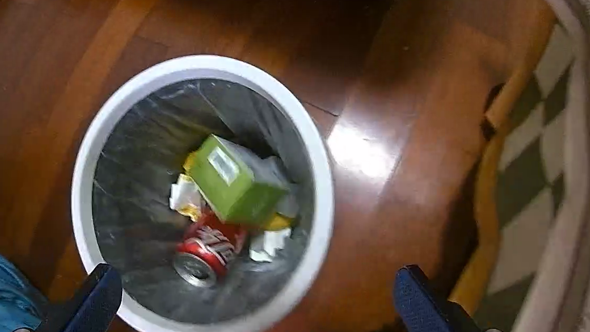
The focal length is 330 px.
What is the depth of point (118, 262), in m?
0.298
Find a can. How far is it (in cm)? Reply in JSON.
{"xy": [208, 247], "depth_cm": 34.2}
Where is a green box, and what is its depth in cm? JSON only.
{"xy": [240, 187], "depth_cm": 32.2}
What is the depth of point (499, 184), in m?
0.278
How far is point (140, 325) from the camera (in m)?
0.250
